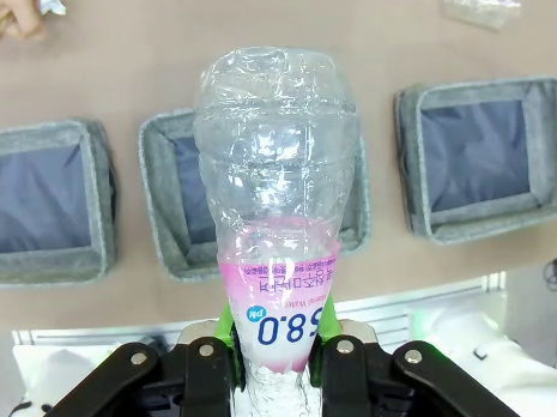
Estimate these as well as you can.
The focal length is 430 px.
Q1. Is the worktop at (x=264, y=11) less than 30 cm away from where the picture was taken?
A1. Nope

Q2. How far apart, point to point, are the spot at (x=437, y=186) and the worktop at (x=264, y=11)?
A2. About 37.4 cm

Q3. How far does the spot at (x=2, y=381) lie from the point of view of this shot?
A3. About 154.6 cm

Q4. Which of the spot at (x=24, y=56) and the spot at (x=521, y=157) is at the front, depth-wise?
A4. The spot at (x=24, y=56)

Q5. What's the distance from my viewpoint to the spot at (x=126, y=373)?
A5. About 9.8 cm

